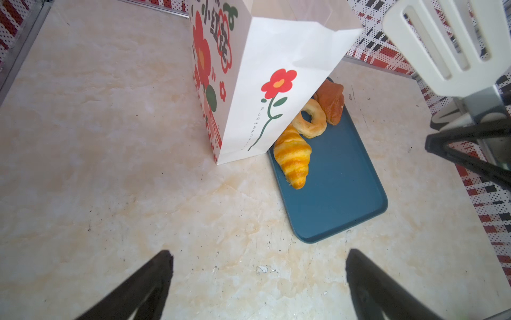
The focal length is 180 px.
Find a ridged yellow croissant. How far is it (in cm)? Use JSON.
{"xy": [291, 149], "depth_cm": 35.7}
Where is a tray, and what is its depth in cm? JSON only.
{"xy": [341, 198], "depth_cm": 40.6}
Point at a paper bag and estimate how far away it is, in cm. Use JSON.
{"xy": [268, 48], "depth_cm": 14.3}
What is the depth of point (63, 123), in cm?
29.8
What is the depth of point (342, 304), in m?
0.331
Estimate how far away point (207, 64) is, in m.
0.247
